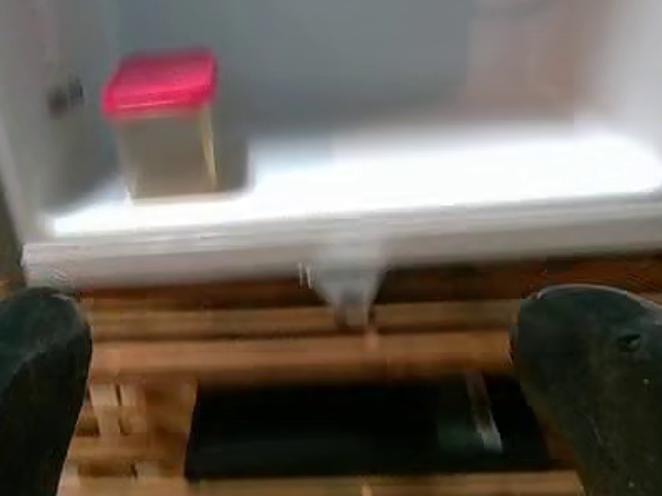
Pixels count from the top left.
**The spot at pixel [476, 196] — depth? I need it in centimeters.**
36.2 centimeters, roughly.

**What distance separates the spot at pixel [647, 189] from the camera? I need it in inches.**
I'd estimate 13.4 inches.

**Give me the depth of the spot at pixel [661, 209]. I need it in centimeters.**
It's roughly 33.7 centimeters from the lens.

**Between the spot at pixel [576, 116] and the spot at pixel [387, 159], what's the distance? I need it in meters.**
The distance is about 0.122 meters.

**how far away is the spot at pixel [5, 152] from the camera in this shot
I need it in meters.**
I'd estimate 0.351 meters.

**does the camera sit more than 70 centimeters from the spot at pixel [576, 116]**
No.

